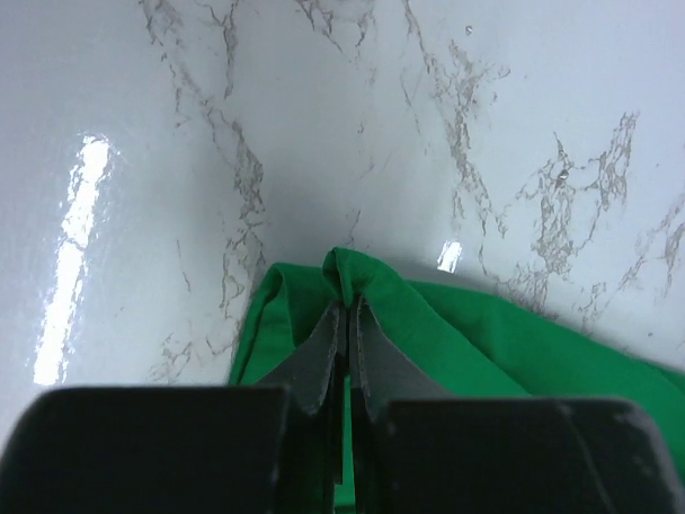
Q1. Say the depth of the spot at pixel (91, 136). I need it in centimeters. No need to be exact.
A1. 15 centimeters, roughly.

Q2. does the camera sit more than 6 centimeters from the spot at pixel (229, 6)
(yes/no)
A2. Yes.

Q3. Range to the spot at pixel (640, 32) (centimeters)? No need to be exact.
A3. 21 centimeters.

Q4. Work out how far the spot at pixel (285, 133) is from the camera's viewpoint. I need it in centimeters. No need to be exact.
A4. Approximately 17 centimeters.

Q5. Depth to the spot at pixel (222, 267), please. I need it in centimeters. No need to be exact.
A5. Estimated at 17 centimeters.

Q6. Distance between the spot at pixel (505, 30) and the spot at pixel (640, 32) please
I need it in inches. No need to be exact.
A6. Roughly 3 inches.

